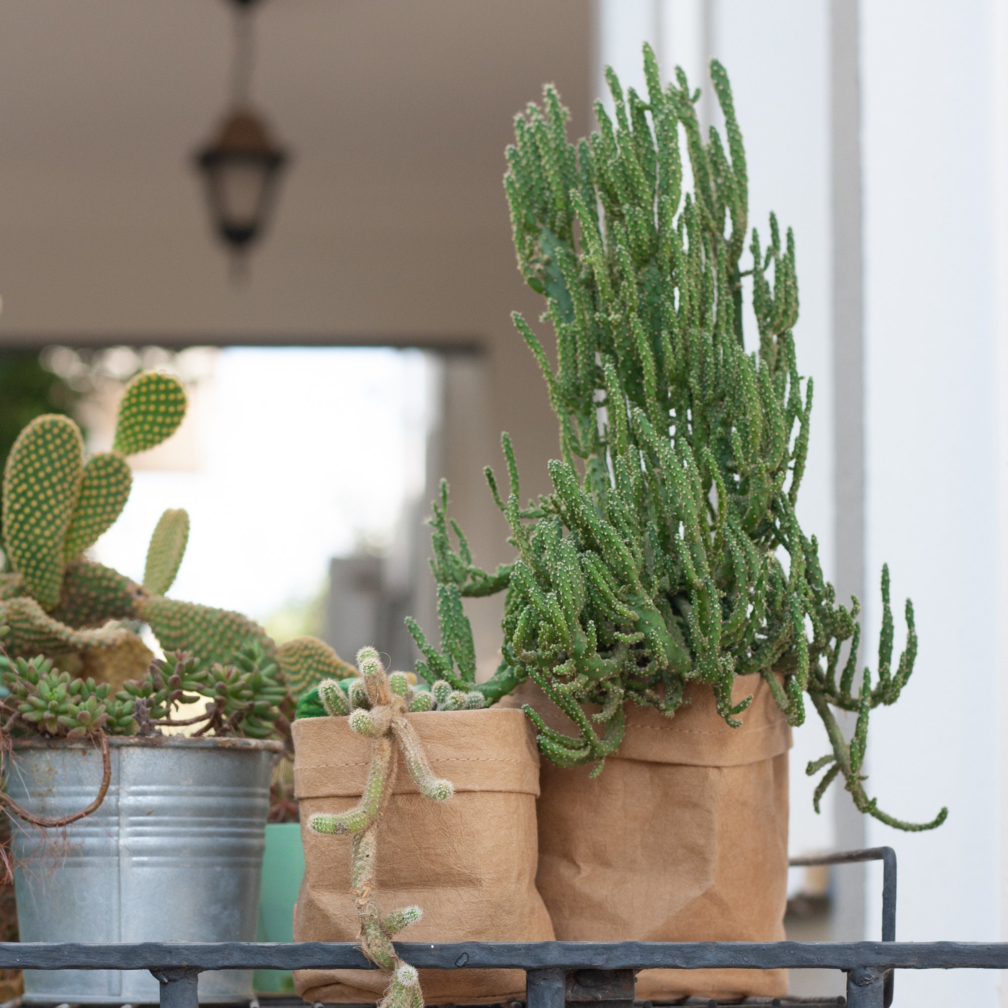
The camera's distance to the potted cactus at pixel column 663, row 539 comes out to 106.4 centimetres.
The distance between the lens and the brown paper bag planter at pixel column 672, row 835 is 105.3 centimetres.
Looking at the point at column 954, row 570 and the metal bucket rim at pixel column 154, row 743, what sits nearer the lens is the metal bucket rim at pixel column 154, row 743.
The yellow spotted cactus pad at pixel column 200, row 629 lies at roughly 122.0 centimetres from the camera.
